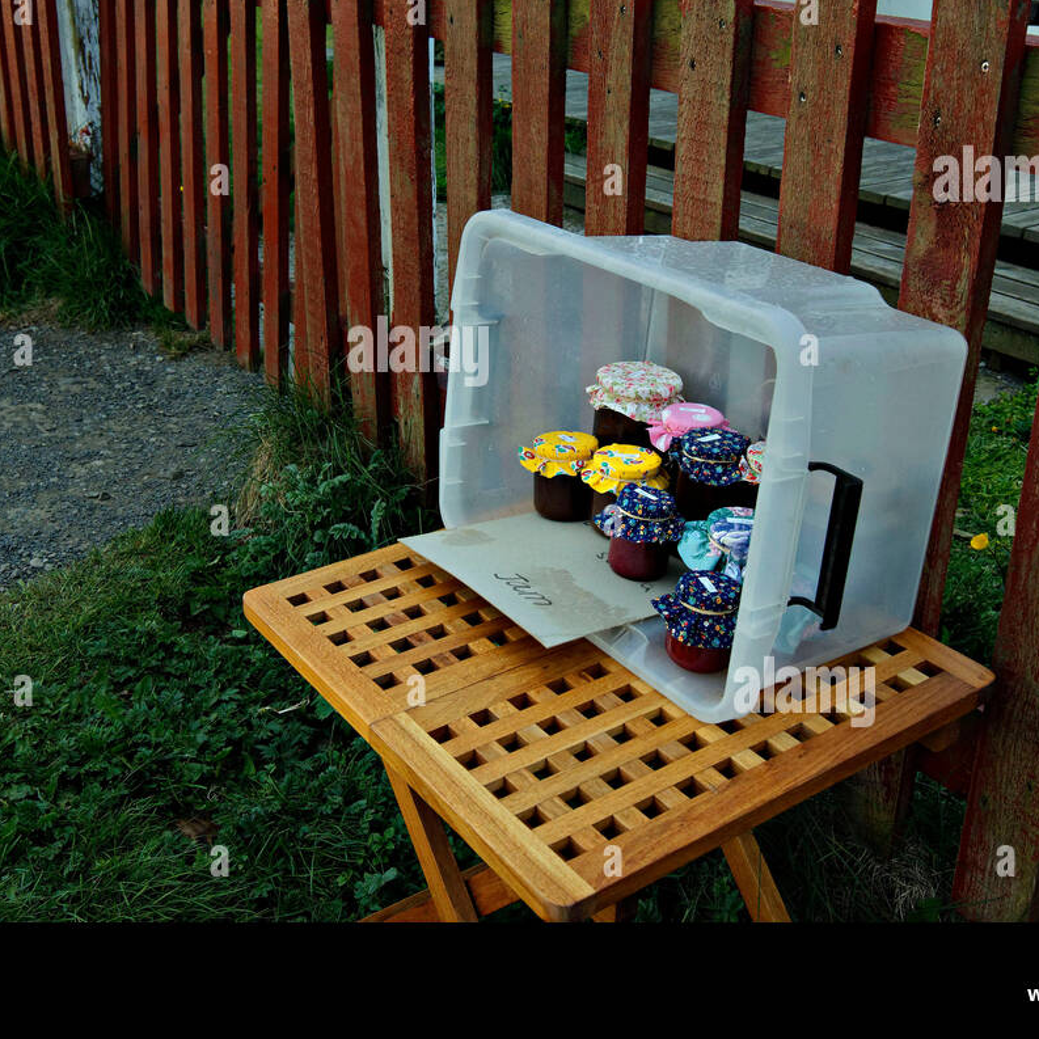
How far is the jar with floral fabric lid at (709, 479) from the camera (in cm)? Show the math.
Edge pixels: (704, 428), (704, 518)
Real size ≈ 14.4 cm
Apparent size = 518 − 428 = 90 px
Focal length ≈ 1300 px
Distance = focal length × real size ÷ apparent size = 1300 × 14.4 ÷ 90 = 208.0 cm
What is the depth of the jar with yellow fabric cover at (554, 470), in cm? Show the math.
Edge pixels: (558, 430), (558, 521)
Real size ≈ 15.4 cm
Apparent size = 521 − 430 = 91 px
Distance = focal length × real size ÷ apparent size = 1300 × 15.4 ÷ 91 = 220.0 cm
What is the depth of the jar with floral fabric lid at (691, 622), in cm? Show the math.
Edge pixels: (697, 571), (697, 673)
Real size ≈ 14.3 cm
Apparent size = 673 − 571 = 102 px
Distance = focal length × real size ÷ apparent size = 1300 × 14.3 ÷ 102 = 182.3 cm
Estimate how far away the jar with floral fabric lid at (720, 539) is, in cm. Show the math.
Edge pixels: (677, 544), (748, 544)
Real size ≈ 10.6 cm
Apparent size = 748 − 677 = 71 px
Distance = focal length × real size ÷ apparent size = 1300 × 10.6 ÷ 71 = 194.1 cm
